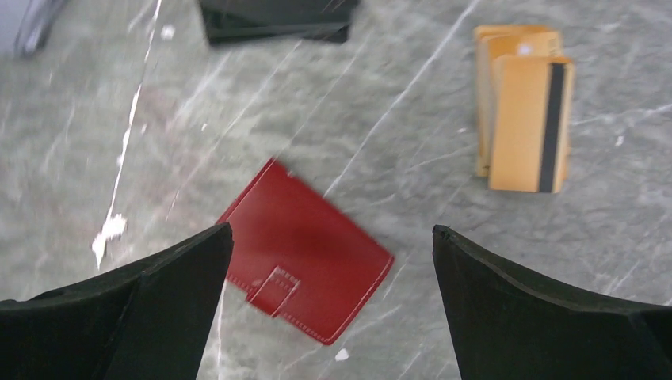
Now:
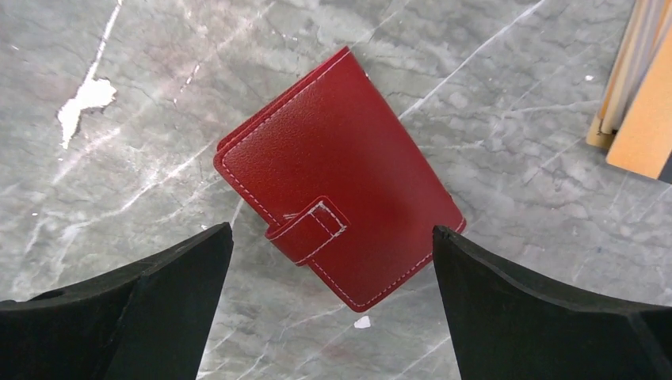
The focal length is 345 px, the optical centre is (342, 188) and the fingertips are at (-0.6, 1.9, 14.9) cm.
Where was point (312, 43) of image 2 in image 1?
[251, 158]
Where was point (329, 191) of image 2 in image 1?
[281, 259]
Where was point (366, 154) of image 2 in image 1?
[301, 227]
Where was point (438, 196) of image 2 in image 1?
[365, 244]
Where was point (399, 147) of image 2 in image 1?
[324, 217]
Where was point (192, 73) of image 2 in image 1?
[174, 198]
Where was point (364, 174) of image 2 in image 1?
[303, 241]
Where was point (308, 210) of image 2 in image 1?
[269, 276]
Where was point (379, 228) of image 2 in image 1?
[326, 277]
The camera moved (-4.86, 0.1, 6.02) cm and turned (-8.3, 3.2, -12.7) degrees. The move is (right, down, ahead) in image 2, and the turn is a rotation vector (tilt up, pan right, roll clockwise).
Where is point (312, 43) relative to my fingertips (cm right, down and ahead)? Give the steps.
Same point in image 1: (251, 158)
Lens distortion: small
With the camera's turn undone = (251, 158) rotated by (8.3, -3.2, 12.7) degrees = (242, 84)
Shift in x = 242 - 312 = -70 px
Pixels from centre = 242 - 342 = -100 px
Depth = (focal length * move right - pixels from centre * move ahead) / shift = (345 * (-4.86) - (-100) * 6.02) / (-70) = (-1676.7 - (-602)) / (-70) = -1074.7 / (-70) = 15.4 cm
Right of the camera = (x - centre x) * depth / focal length = (312 - 342) * 15.4 / 345 = -1.3 cm
Down from the camera = (y - centre y) * depth / focal length = (43 - 188) * 15.4 / 345 = -6.5 cm
From the fingertips = (right, down, depth) - fingertips = (-1.3, -6.5, 15.4) - (-0.6, 1.9, 14.9) = (-0.7, -8.4, 0.5) cm
Between the fingers? no
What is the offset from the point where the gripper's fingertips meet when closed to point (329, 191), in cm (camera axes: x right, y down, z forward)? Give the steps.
Same point in image 1: (281, 259)
Lens distortion: small
With the camera's turn undone = (281, 259) rotated by (8.3, -3.2, 12.7) degrees = (254, 192)
Shift in x = 254 - 329 = -75 px
Pixels from centre = 254 - 342 = -88 px
Depth = (focal length * move right - pixels from centre * move ahead) / shift = (345 * (-4.86) - (-88) * 6.02) / (-75) = (-1676.7 - (-529.76)) / (-75) = -1146.94 / (-75) = 15.3 cm
Right of the camera = (x - centre x) * depth / focal length = (329 - 342) * 15.3 / 345 = -0.6 cm
Down from the camera = (y - centre y) * depth / focal length = (191 - 188) * 15.3 / 345 = 0.1 cm
From the fingertips = (right, down, depth) - fingertips = (-0.6, 0.1, 15.3) - (-0.6, 1.9, 14.9) = (0.0, -1.8, 0.4) cm
Between the fingers? no
